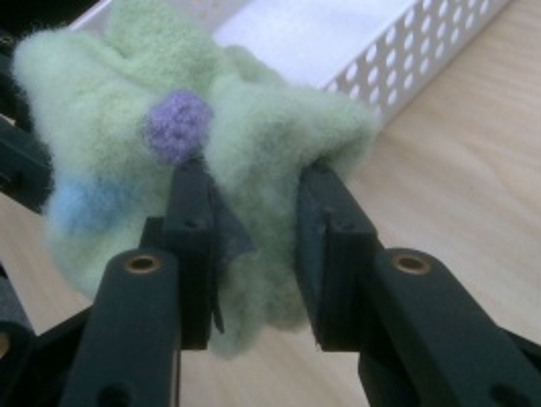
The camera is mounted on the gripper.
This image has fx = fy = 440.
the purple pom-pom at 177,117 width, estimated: 14 millimeters
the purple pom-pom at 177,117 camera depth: 85 millimeters
